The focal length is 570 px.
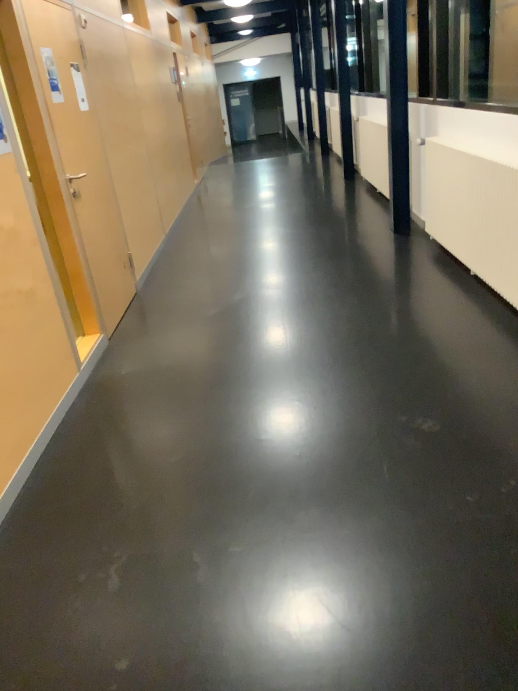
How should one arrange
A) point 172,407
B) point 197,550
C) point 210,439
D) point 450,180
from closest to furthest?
point 197,550
point 210,439
point 172,407
point 450,180

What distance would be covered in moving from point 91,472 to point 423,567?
1403 mm

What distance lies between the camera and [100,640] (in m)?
1.66

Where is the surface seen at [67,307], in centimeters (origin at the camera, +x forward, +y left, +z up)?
(317, 106, 17)

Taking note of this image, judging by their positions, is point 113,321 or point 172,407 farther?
point 113,321

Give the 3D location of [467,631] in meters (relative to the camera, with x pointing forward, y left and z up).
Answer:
(1.53, -0.56, -0.78)

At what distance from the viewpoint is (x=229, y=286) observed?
444 cm

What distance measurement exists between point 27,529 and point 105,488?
319 millimetres

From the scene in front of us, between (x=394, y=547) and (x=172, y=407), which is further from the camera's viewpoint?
(x=172, y=407)

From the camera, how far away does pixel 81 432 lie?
2740 millimetres

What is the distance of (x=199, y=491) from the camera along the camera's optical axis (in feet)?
7.31

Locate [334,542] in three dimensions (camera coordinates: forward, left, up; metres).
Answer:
(1.88, -0.25, -0.67)

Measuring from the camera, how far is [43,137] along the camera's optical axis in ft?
10.2

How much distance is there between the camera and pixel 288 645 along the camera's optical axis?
5.14 feet

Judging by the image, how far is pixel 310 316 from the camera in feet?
12.1

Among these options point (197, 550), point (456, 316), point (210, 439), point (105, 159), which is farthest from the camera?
point (105, 159)

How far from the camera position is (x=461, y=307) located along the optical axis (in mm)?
3496

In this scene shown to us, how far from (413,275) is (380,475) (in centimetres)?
230

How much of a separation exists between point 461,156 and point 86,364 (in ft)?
8.97

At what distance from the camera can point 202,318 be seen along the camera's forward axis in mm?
3895

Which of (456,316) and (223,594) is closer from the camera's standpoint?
(223,594)

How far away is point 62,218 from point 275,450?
187 cm

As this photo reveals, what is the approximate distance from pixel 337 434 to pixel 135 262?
9.57 ft
